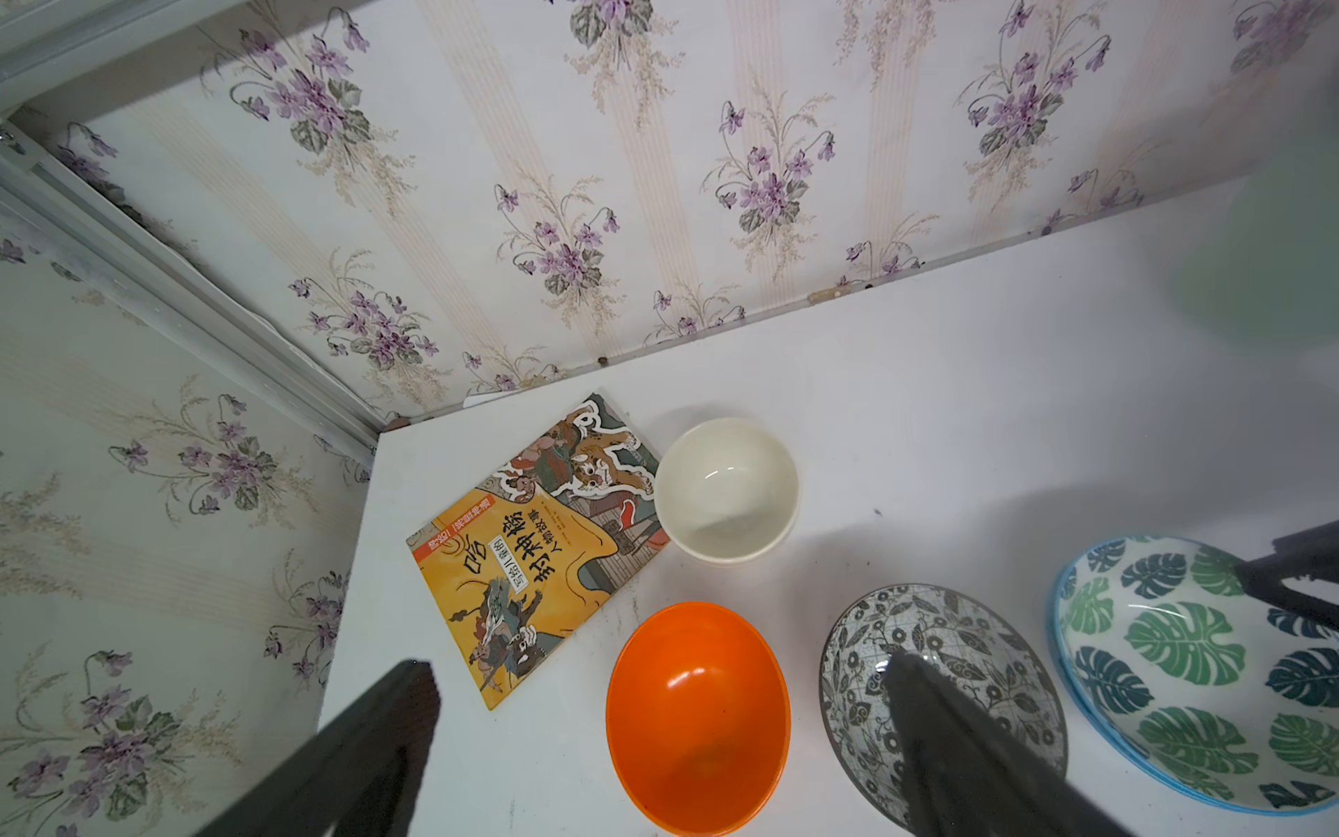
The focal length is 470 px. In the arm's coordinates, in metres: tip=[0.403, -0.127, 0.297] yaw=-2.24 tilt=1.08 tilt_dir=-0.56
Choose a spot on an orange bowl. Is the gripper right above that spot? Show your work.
Orange bowl: pixel (697, 717)
Spot straight below the gripper: (744, 731)
Gap right in the picture: about -0.031 m
Gap up in the picture: about 0.009 m
Picture right, in the arm's axes = (cos(yaw), sin(yaw)) = (cos(-2.24), sin(-2.24)) = (-0.620, -0.784)
Picture up, in the arm's axes = (-sin(yaw), cos(yaw)) = (0.784, -0.620)
Move = gap right * picture right + gap up * picture up = -0.031 * (-0.620, -0.784) + 0.009 * (0.784, -0.620) = (0.026, 0.019) m
New position = tip + move = (0.403, -0.127) + (0.026, 0.019) = (0.429, -0.108) m
Distance to move = sqrt(0.026^2 + 0.019^2) = 0.032 m
Lined up (within 0.02 m)? 0.032 >= 0.02, so no
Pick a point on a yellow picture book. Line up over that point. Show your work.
Yellow picture book: pixel (537, 544)
Spot straight below the gripper: (744, 731)
Gap right in the picture: about -0.178 m
Gap up in the picture: about 0.141 m
Picture right, in the arm's axes = (cos(yaw), sin(yaw)) = (cos(-2.24), sin(-2.24)) = (-0.620, -0.784)
Picture up, in the arm's axes = (-sin(yaw), cos(yaw)) = (0.784, -0.620)
Move = gap right * picture right + gap up * picture up = -0.178 * (-0.620, -0.784) + 0.141 * (0.784, -0.620) = (0.221, 0.052) m
New position = tip + move = (0.403, -0.127) + (0.221, 0.052) = (0.624, -0.075) m
Distance to move = sqrt(0.221^2 + 0.052^2) = 0.227 m
Lined up before moving (within 0.02 m)? 0.227 >= 0.02, so no
